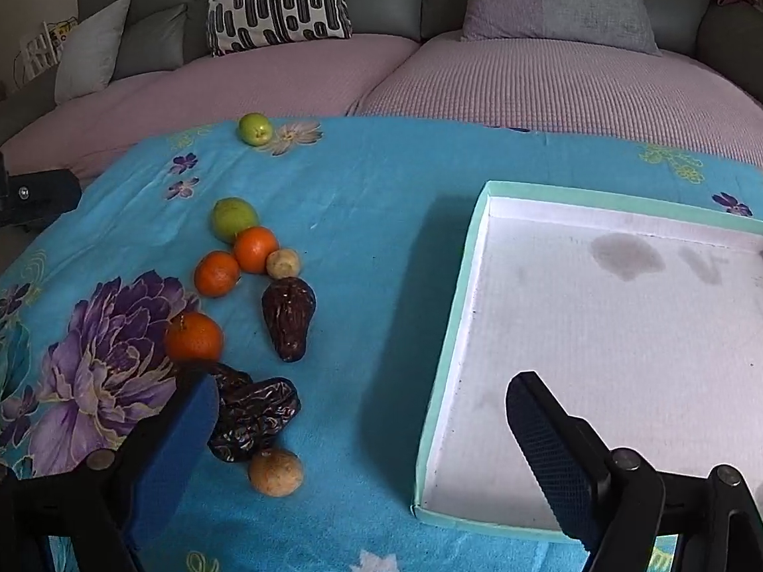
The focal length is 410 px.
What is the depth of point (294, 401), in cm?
20.6
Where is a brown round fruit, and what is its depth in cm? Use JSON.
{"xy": [274, 472], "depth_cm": 17.1}
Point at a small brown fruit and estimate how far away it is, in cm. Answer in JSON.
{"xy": [281, 263], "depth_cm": 28.6}
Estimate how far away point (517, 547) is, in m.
0.141
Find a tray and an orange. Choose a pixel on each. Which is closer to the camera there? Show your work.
Tray: pixel (687, 329), depth ≈ 19.4 cm
Orange: pixel (215, 275), depth ≈ 28.2 cm
Compare the depths: 19.4 < 28.2
Closer to the camera: tray
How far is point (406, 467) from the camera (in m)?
0.182
